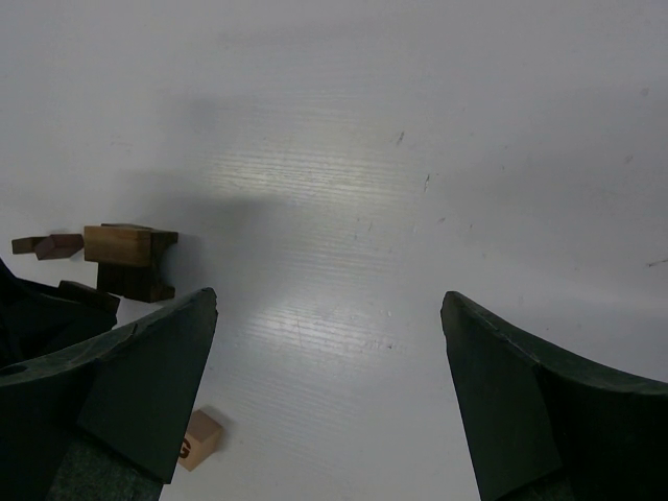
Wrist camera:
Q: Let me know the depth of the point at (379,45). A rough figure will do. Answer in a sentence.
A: The z-distance from the camera to the point at (379,45) is 29 cm.
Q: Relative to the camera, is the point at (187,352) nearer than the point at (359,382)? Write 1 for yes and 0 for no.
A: 1
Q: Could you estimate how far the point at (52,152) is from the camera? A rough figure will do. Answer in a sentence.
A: The range from the camera to the point at (52,152) is 41 cm.
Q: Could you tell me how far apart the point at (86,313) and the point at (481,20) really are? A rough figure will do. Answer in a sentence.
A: The distance of the point at (86,313) from the point at (481,20) is about 34 cm.
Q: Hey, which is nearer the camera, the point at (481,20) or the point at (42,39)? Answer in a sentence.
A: Comparing the point at (481,20) and the point at (42,39), the smaller distance from the camera belongs to the point at (481,20).
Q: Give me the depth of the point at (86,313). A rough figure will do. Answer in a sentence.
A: The range from the camera to the point at (86,313) is 30 cm.
